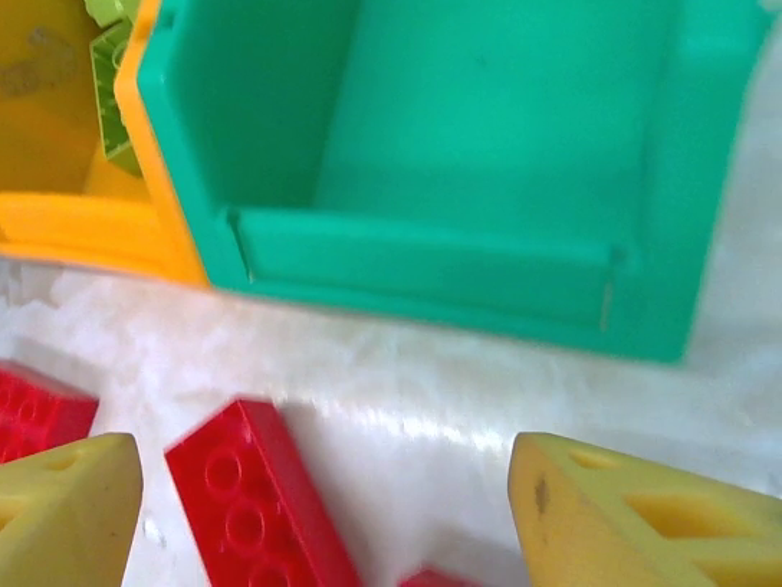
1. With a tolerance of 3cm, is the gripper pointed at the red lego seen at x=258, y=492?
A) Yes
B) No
B
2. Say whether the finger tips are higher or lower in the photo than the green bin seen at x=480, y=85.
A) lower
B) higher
A
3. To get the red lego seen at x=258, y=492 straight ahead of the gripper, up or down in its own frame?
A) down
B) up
A
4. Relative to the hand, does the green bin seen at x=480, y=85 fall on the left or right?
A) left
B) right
B
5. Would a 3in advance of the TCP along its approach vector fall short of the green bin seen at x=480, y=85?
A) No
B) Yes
B
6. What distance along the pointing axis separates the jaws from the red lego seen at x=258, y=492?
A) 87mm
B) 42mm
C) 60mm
B
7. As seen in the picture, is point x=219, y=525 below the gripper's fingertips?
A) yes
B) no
A
